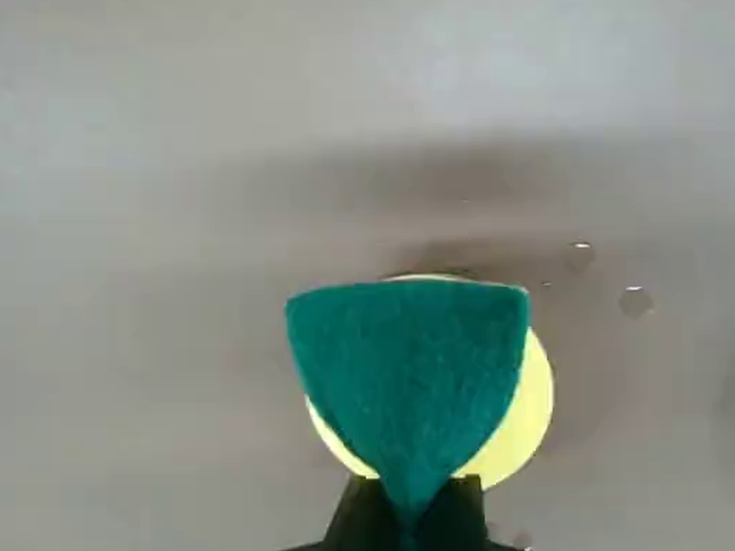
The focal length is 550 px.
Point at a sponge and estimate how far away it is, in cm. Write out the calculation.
Pixel: (409, 362)
Edge pixels: (407, 280), (407, 548)
Size in pixels = 548 - 280 = 268 px
Real size: about 6.3 cm
Distance from the camera = focal length * real size / size in pixels = 550 * 6.3 / 268 = 12.9 cm
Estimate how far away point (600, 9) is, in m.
0.237
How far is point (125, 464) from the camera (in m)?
0.350
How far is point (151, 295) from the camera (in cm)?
30.6
